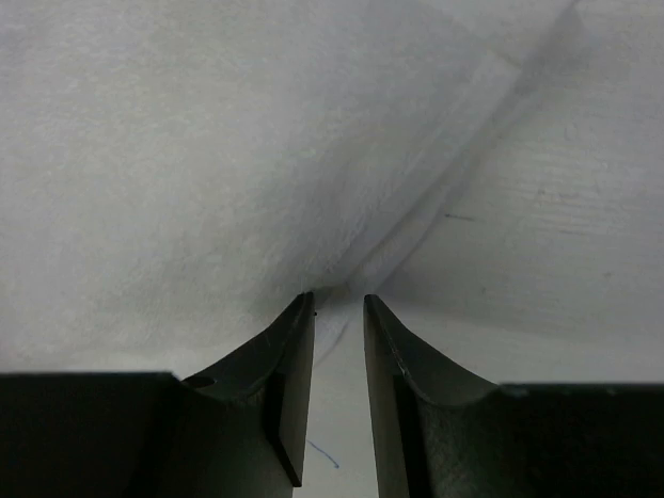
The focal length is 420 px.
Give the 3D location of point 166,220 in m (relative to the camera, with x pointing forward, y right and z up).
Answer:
(0.168, -0.066, 0.011)

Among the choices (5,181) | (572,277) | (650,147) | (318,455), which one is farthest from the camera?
(318,455)

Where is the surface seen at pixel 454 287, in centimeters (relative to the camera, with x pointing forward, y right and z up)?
(15.1, 4.4, -1.4)

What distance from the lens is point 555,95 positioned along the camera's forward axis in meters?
0.12

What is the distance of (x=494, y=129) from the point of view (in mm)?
124

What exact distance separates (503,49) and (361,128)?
0.150 feet

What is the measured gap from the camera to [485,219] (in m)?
0.14

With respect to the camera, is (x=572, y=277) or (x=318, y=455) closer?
(x=572, y=277)

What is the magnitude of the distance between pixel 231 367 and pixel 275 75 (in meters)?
0.09

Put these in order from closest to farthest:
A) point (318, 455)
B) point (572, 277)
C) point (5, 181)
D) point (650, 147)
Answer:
point (650, 147), point (572, 277), point (5, 181), point (318, 455)

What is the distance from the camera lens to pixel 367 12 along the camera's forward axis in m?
0.12

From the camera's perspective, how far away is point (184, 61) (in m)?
0.14

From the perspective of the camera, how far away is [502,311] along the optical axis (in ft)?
0.49

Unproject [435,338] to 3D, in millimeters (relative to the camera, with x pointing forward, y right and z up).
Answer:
(163, 40, -35)

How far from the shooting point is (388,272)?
0.15m

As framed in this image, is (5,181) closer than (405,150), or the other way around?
(405,150)

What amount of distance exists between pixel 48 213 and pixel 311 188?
121 mm

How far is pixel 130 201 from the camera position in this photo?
0.17m

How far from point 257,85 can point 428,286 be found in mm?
91

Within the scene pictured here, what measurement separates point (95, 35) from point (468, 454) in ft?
0.54

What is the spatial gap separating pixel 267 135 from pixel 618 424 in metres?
0.13

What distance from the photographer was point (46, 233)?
0.19 m

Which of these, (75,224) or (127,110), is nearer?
(127,110)
